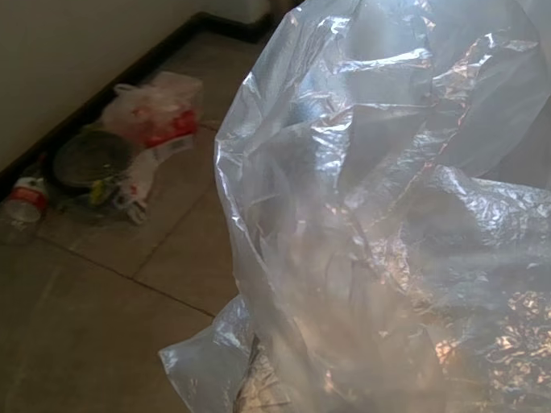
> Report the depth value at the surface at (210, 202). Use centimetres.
101.0
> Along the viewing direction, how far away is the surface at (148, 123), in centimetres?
111.0
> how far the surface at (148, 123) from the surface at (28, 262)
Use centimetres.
36.7
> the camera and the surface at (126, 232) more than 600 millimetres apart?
Yep.
